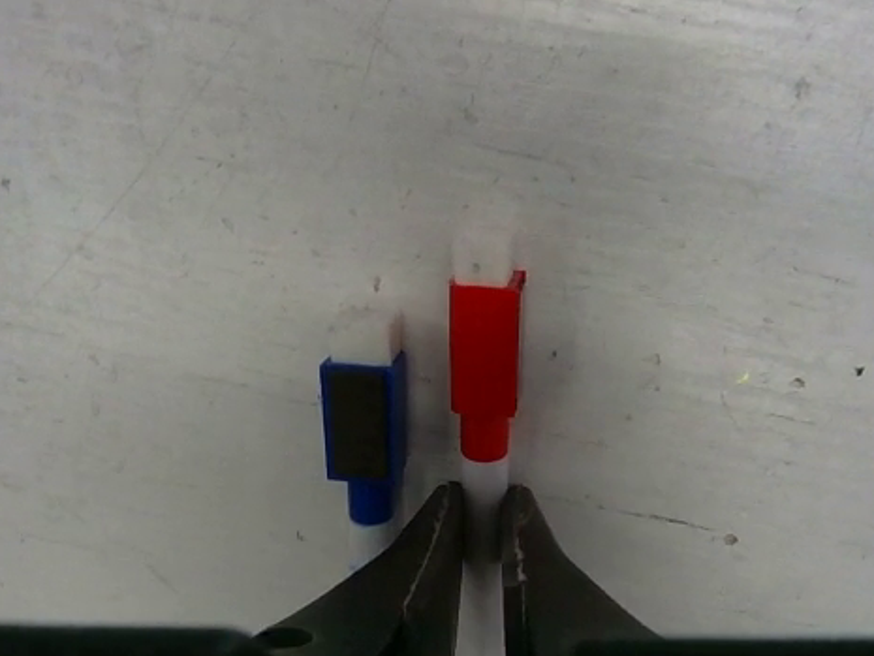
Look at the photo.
The red cap at pixel <483, 314> — depth, in centimeters? Digits only.
12.6
Teleop here, how wide is the red cap at pixel <483, 314> so I can set the jaws, in centimeters? Digits only.
1.2
